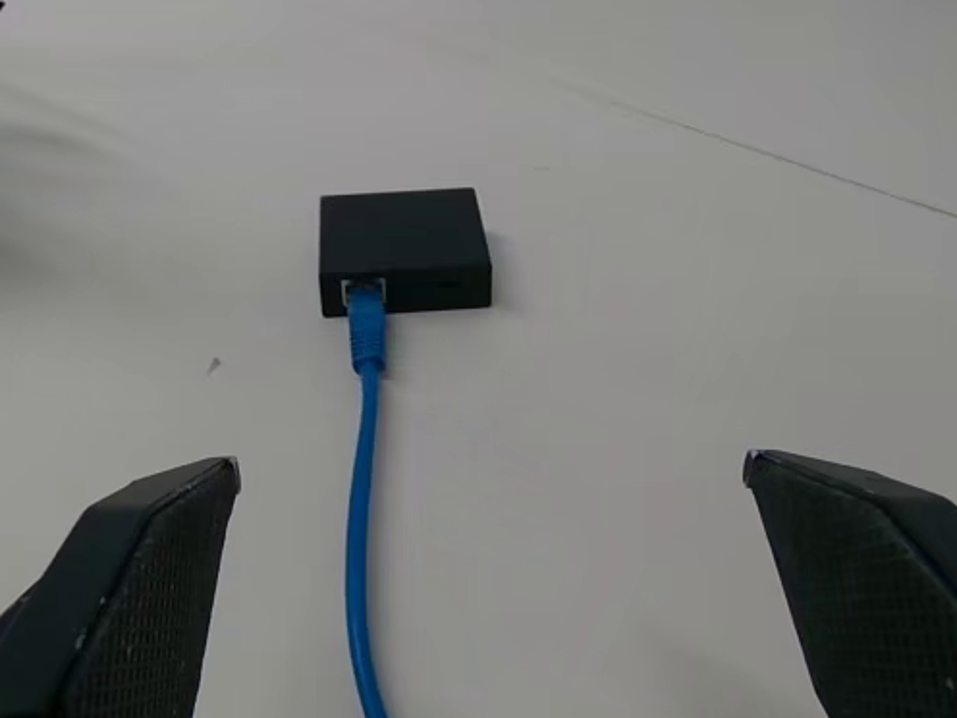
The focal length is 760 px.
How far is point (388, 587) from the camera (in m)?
0.178
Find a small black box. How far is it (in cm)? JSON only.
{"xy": [419, 242], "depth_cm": 24.8}
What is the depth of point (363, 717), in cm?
15.5
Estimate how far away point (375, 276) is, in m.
0.240
